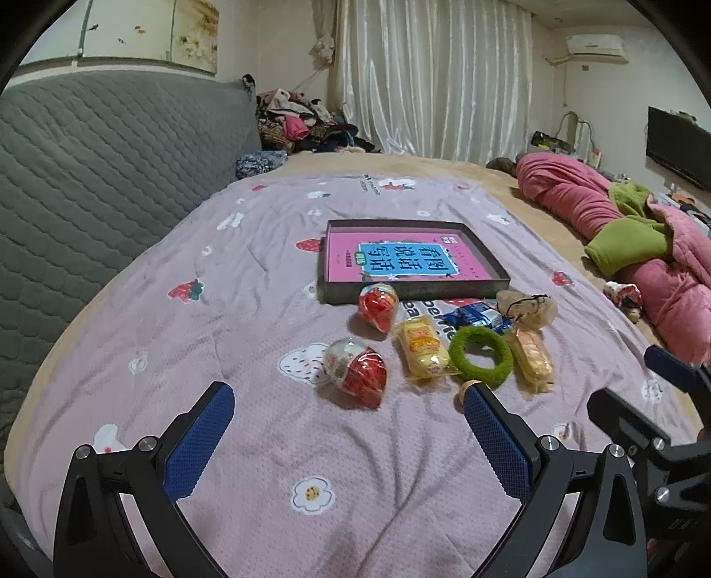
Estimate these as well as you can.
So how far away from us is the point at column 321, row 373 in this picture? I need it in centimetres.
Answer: 28.5 centimetres
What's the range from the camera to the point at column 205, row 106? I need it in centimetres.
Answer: 82.5 centimetres
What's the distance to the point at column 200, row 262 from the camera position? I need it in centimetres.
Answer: 46.5 centimetres
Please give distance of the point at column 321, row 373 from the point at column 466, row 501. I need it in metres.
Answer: 0.194 metres
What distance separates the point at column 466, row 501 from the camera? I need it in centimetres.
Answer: 16.8 centimetres
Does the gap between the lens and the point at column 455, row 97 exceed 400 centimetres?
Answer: No
